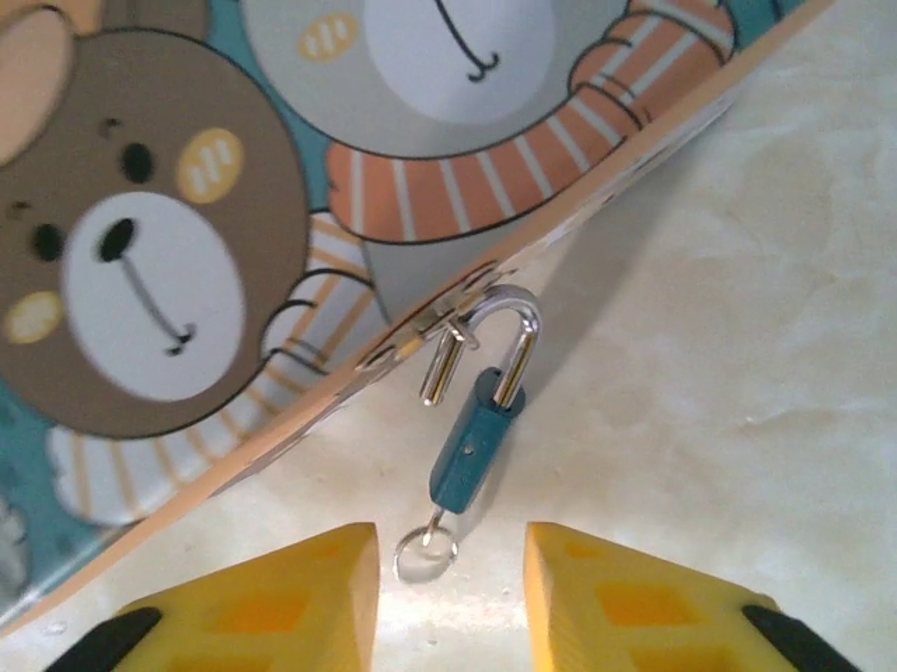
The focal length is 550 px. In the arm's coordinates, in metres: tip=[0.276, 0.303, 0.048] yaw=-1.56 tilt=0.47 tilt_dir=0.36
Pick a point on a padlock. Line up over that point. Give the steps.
Padlock: at (474, 438)
Spot straight below the gripper: (467, 513)
Offset right in the picture ≈ 0.002 m
Offset up in the picture ≈ 0.016 m
Picture right, in the arm's axes = (cos(yaw), sin(yaw)) = (cos(-1.56), sin(-1.56)) = (0.011, -1.000)
Picture up, in the arm's axes = (-sin(yaw), cos(yaw)) = (1.000, 0.011)
Move = offset right · picture right + offset up · picture up = 0.002 · (0.011, -1.000) + 0.016 · (1.000, 0.011) = (0.016, -0.002) m
Target = tip + move = (0.276, 0.303) + (0.016, -0.002) = (0.292, 0.301) m
Distance to move = √(0.016² + (-0.002)²) = 0.016 m
Lined up already (within 0.02 m)? 0.016 < 0.02, so yes
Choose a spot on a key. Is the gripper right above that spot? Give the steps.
Key: at (423, 549)
Spot straight below the gripper: (467, 513)
Offset right in the picture ≈ -0.013 m
Offset up in the picture ≈ -0.017 m
Picture right, in the arm's axes = (cos(yaw), sin(yaw)) = (cos(-1.56), sin(-1.56)) = (0.011, -1.000)
Picture up, in the arm's axes = (-sin(yaw), cos(yaw)) = (1.000, 0.011)
Move = offset right · picture right + offset up · picture up = -0.013 · (0.011, -1.000) + (-0.017) · (1.000, 0.011) = (-0.017, 0.013) m
Target = tip + move = (0.276, 0.303) + (-0.017, 0.013) = (0.259, 0.316) m
Distance to move = √((-0.017)² + 0.013²) = 0.021 m
Lined up (within 0.02 m)? 0.021 ≥ 0.02, so no
